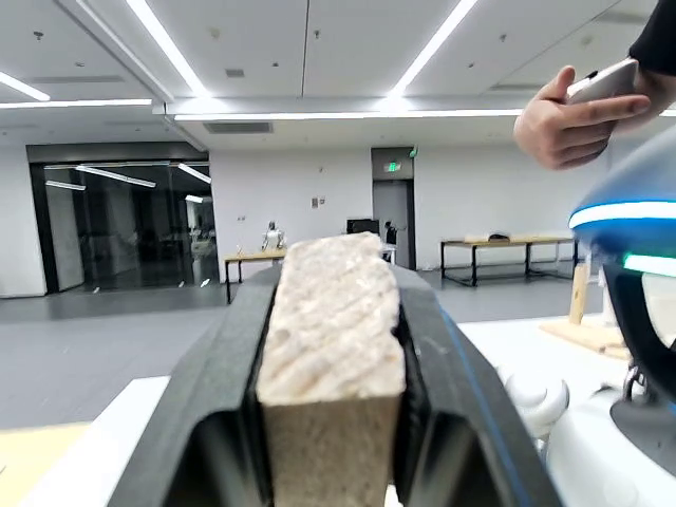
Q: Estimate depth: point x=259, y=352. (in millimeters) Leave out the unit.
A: 63
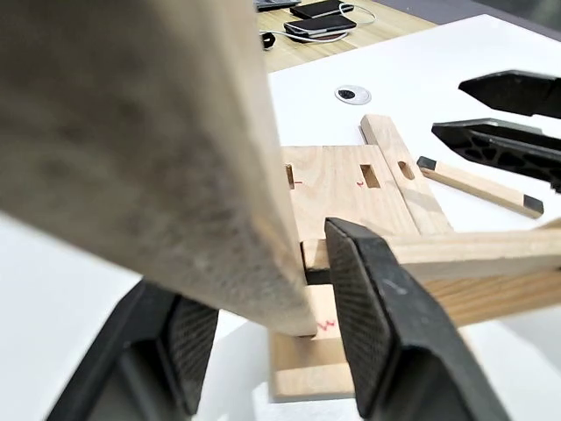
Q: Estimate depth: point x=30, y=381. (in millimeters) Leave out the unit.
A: 176
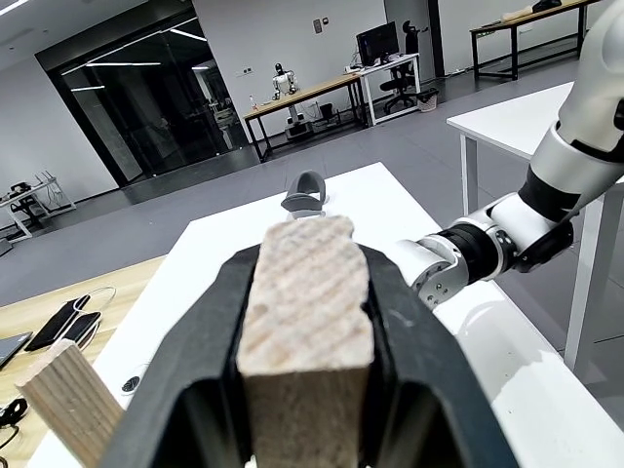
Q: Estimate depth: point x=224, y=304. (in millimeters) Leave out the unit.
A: 67
